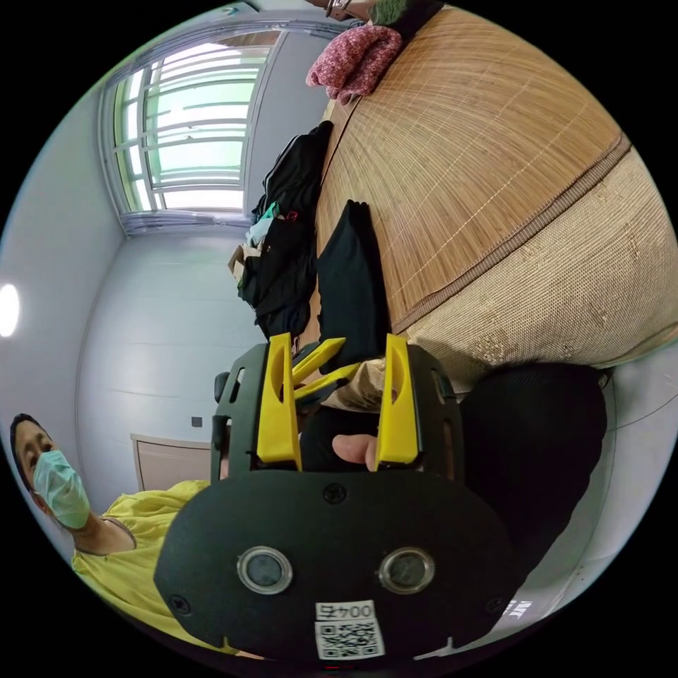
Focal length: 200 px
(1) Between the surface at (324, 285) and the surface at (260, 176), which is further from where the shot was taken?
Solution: The surface at (260, 176)
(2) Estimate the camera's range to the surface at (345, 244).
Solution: 33.5 cm
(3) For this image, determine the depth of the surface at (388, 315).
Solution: 26.8 cm
